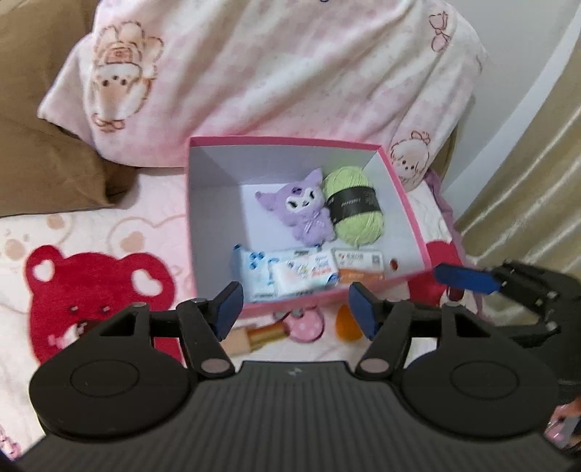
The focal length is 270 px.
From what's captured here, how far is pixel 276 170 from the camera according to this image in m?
0.385

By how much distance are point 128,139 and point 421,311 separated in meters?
0.364

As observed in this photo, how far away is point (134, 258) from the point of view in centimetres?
31.6

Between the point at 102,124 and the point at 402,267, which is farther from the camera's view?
the point at 402,267

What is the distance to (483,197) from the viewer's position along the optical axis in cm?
69.2

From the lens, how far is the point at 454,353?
0.060m

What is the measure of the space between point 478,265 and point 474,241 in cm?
8.5

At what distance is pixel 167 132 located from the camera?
30.1 cm

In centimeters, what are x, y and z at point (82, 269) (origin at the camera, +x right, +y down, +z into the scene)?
(-28.7, 4.6, 28.1)

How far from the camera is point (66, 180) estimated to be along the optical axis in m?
0.275

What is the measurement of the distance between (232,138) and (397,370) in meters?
0.310

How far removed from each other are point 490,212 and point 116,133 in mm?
923

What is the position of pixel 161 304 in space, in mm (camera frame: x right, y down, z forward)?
(-167, 87, 303)

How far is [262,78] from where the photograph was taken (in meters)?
0.293

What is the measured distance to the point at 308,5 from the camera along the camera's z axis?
0.228 meters

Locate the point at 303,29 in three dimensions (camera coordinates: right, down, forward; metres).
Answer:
(0.011, -0.246, 0.252)

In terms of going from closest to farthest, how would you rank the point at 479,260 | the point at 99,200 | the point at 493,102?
the point at 99,200, the point at 493,102, the point at 479,260

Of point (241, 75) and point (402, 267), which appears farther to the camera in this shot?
point (402, 267)

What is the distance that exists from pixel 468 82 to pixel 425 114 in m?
0.101

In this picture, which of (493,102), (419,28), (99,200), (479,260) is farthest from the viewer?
(479,260)

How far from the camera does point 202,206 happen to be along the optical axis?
0.375 metres

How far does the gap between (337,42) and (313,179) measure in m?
0.206

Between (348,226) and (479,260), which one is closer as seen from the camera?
(348,226)
